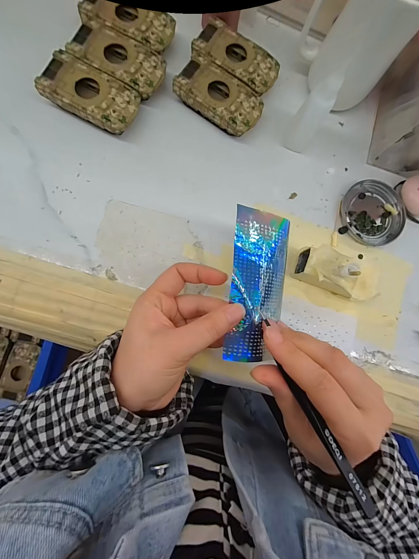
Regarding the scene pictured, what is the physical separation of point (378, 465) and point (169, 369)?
0.19 m

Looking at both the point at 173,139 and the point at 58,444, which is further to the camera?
the point at 173,139

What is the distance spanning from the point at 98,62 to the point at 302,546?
46.1 centimetres

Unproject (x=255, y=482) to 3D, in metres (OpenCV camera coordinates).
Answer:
(0.040, 0.178, 0.215)

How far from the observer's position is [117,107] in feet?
0.85

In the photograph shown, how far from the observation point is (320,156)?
30.4 cm

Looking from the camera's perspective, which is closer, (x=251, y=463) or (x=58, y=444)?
(x=58, y=444)

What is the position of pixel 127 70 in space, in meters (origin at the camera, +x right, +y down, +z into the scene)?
(-0.086, -0.221, 0.262)

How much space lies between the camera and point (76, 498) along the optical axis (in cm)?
14.2

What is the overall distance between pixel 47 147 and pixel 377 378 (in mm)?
447

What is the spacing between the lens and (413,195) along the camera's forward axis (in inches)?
11.42

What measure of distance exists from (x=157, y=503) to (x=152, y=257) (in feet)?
0.67

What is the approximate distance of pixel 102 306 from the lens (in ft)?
0.82

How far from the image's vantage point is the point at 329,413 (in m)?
0.15

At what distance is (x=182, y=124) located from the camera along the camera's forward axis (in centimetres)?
28.7

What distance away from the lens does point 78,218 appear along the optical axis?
263 millimetres

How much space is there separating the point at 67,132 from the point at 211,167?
0.527ft

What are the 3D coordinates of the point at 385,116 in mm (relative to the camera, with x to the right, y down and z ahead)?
(215, -199, 300)

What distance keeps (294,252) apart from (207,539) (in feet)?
0.83

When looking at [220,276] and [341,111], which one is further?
[341,111]

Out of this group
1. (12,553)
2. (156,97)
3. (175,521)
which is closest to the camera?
(12,553)

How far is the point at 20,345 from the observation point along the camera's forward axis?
43.8 cm

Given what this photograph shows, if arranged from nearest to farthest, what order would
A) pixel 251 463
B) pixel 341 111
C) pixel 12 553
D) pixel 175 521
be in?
pixel 12 553, pixel 175 521, pixel 251 463, pixel 341 111
